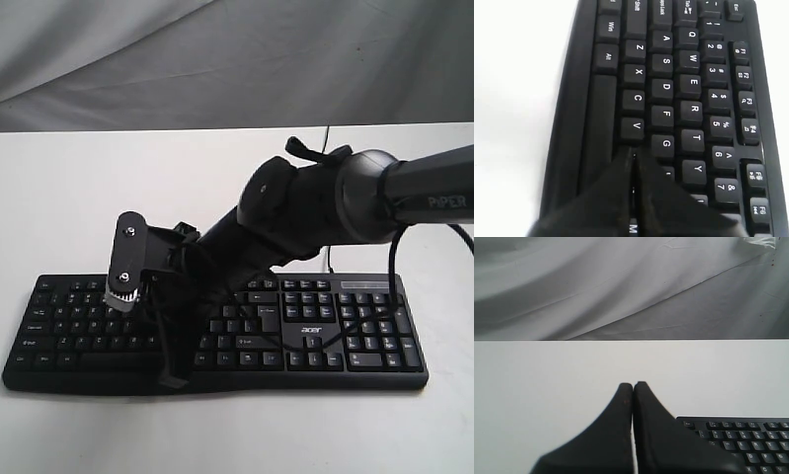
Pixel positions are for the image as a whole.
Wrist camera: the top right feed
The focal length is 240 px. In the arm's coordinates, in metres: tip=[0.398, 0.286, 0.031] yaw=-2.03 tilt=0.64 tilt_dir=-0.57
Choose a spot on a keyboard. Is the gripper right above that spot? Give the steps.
Keyboard: at (666, 65)
Going straight down, the gripper lands at: (629, 176)
Offset right in the picture ≈ 0.024 m
Offset up in the picture ≈ 0.075 m
Picture right, in the arm's axes = (cos(yaw), sin(yaw)) = (cos(-2.03), sin(-2.03)) = (-0.443, -0.896)
Picture up, in the arm's axes = (-sin(yaw), cos(yaw)) = (0.896, -0.443)
Move = offset right × picture right + offset up × picture up = 0.024 × (-0.443, -0.896) + 0.075 × (0.896, -0.443) = (0.057, -0.055) m
Goal = tip + move = (0.398, 0.286) + (0.057, -0.055) = (0.455, 0.231) m
Length of the move = √(0.057² + (-0.055)²) = 0.079 m
Lined up (within 0.02 m)? 0.079 ≥ 0.02, so no
